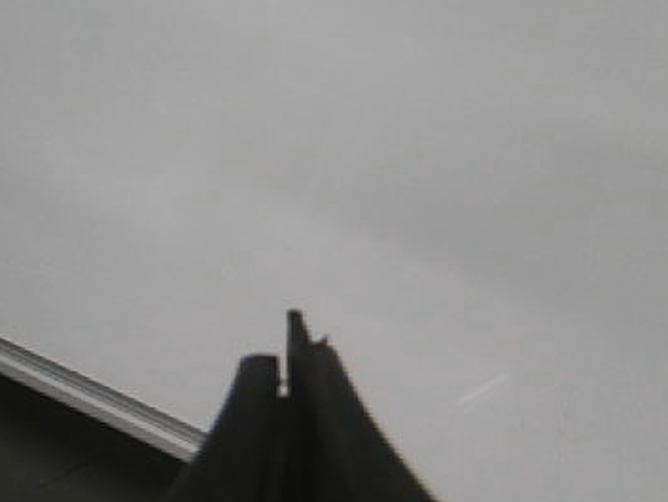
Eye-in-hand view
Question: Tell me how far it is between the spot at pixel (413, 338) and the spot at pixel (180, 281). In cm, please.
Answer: approx. 10.9 cm

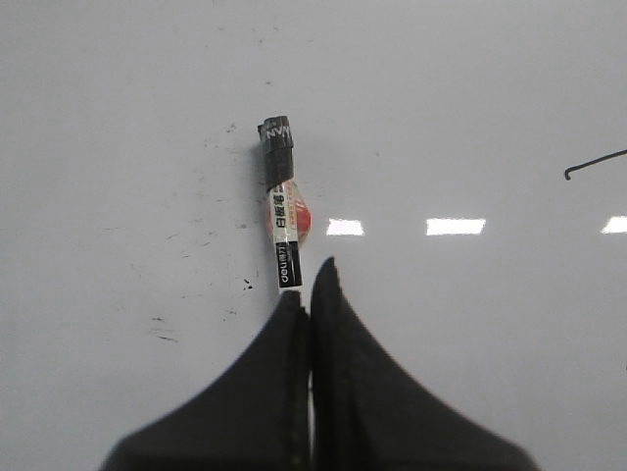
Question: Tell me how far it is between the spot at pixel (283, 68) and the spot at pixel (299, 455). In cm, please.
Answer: approx. 29.9 cm

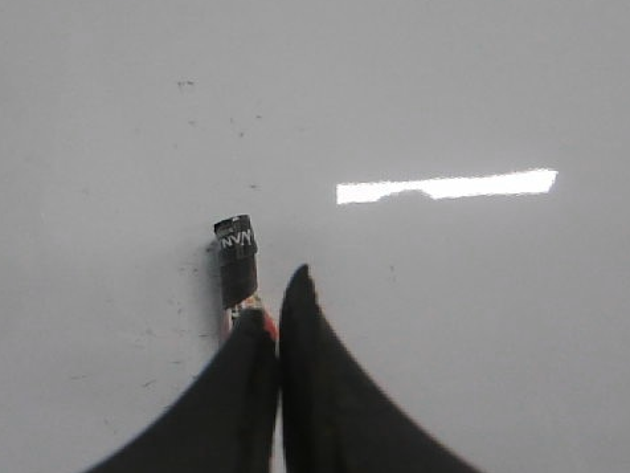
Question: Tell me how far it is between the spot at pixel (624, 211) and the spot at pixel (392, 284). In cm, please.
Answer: approx. 13.6 cm

